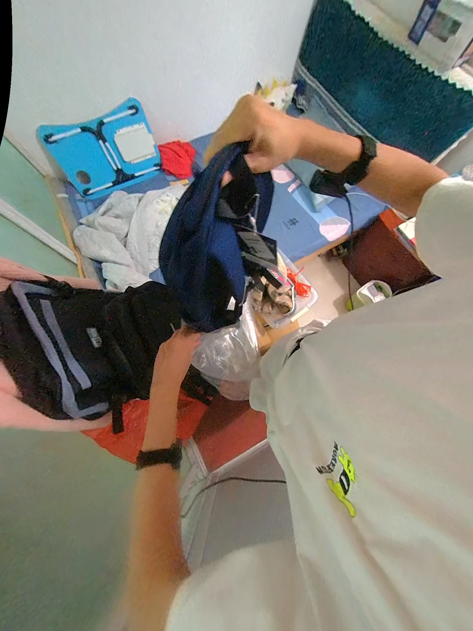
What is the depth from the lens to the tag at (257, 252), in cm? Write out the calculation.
Edge pixels: (239, 247), (276, 247)
True span across the line of sight ≈ 7.5 cm
Apparent span = 276 - 239 = 37 px
Focal length ≈ 210 px
Distance = focal length * true span / apparent span = 210 * 7.5 / 37 = 42.6 cm
